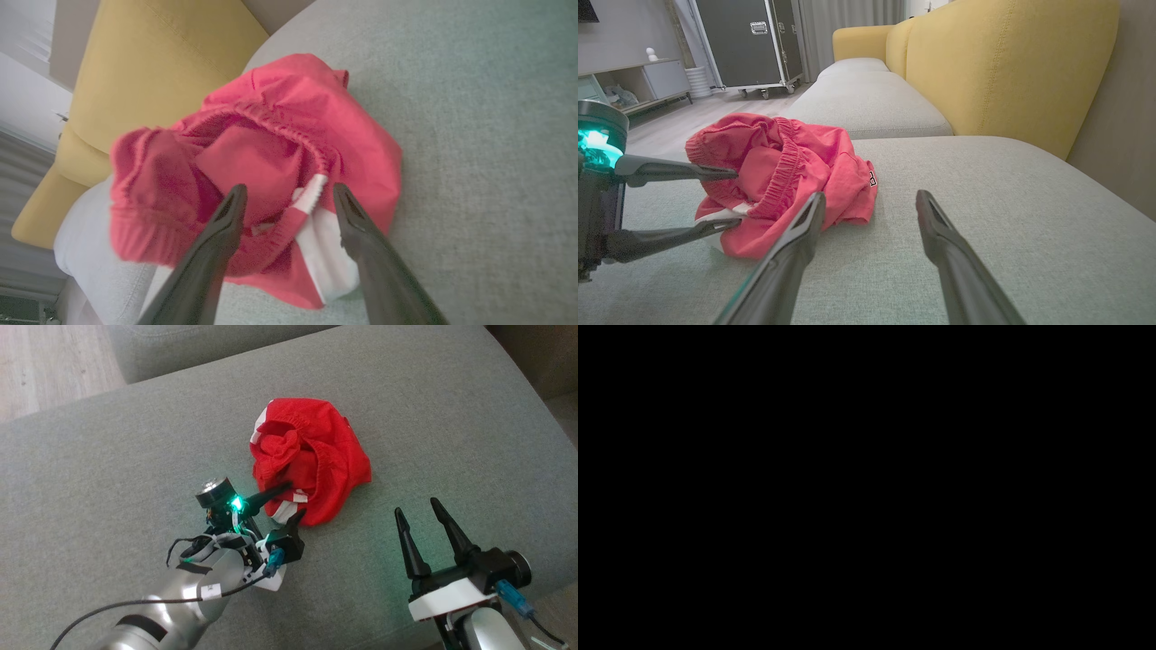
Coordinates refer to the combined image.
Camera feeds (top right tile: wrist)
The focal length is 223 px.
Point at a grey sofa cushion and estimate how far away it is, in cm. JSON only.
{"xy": [985, 203], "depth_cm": 26.4}
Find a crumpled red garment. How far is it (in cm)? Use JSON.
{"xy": [781, 166], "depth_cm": 20.7}
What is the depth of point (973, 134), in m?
0.621
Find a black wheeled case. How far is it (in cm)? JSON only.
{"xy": [749, 40], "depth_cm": 220.2}
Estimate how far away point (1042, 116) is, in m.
0.559
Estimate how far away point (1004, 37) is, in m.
0.487
